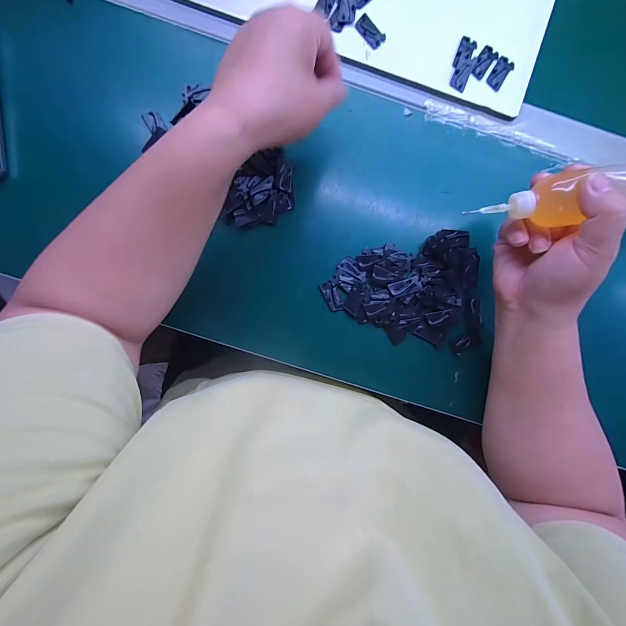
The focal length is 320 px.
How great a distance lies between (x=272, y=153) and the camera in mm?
326

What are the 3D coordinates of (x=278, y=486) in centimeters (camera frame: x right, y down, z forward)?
(-1.9, 9.5, 17.3)

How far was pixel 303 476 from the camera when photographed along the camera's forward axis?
0.188 meters

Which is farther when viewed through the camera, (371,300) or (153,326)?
(371,300)

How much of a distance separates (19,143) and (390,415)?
1.494ft

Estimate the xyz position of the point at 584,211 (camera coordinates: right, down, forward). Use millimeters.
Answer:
(189, -71, 222)

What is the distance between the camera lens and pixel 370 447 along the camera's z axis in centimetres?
22.9

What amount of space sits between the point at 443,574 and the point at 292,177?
0.341 meters

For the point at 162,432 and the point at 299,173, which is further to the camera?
the point at 299,173

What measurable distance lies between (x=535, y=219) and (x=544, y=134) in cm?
16.8

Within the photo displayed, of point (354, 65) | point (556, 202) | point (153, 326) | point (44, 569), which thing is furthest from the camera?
point (354, 65)

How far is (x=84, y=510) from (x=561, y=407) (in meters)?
0.334

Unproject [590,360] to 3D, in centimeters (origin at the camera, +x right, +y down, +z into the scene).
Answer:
(56.5, 9.6, 64.8)

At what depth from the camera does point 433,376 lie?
0.345 meters

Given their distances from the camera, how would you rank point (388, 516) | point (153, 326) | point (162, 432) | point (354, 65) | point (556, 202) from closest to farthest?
point (162, 432) < point (388, 516) < point (556, 202) < point (153, 326) < point (354, 65)

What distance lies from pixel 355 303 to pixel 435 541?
206mm

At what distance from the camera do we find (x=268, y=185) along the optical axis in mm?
324

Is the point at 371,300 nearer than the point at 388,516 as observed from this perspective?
No

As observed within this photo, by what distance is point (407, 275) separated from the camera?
336 millimetres

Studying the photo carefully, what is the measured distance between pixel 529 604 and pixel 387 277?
25.7 cm

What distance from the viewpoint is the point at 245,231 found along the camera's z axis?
0.334 meters

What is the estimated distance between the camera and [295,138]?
230 mm

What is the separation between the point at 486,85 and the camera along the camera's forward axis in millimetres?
331
